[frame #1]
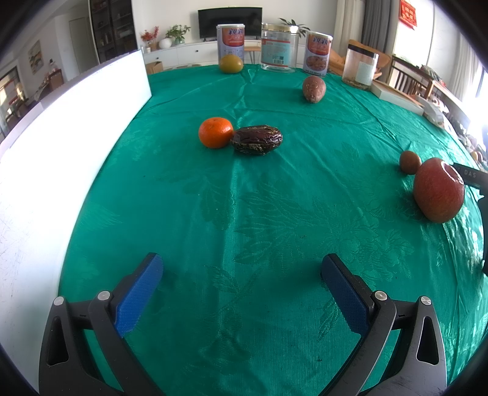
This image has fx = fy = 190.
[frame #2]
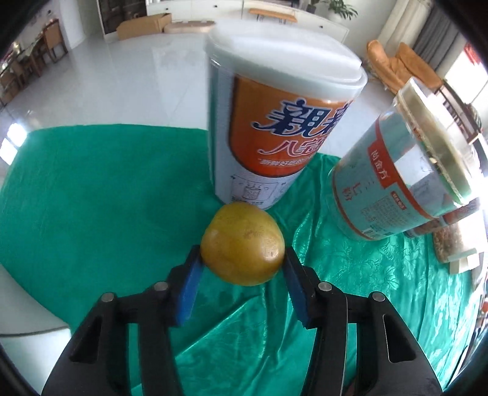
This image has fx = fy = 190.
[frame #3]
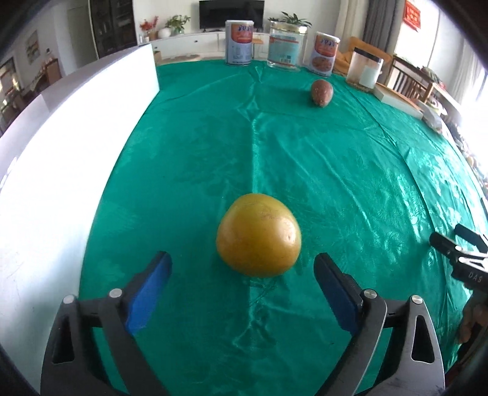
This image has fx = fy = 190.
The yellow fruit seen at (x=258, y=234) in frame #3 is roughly 4.3 centimetres across.
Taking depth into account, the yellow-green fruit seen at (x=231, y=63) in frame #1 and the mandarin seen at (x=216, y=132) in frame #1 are 25.3 centimetres apart.
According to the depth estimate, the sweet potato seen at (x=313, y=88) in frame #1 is 21.3 centimetres from the camera.
